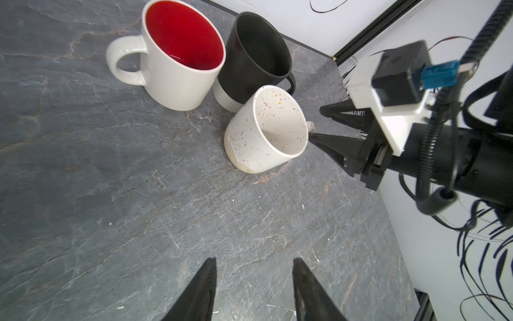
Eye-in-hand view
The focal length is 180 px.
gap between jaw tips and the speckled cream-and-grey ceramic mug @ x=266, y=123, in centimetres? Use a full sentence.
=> From the end effector fingertips to the speckled cream-and-grey ceramic mug @ x=266, y=123 it is 21.6 cm.
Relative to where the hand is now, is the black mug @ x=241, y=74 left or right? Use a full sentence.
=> With respect to the fingers, the black mug @ x=241, y=74 is located on the left.
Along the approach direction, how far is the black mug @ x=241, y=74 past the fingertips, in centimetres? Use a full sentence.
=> The forward distance from the fingertips along the gripper's pointing direction to the black mug @ x=241, y=74 is 18.8 cm.
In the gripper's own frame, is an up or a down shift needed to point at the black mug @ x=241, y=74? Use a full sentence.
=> In the gripper frame, pointing straight at the black mug @ x=241, y=74 requires the gripper to move up.
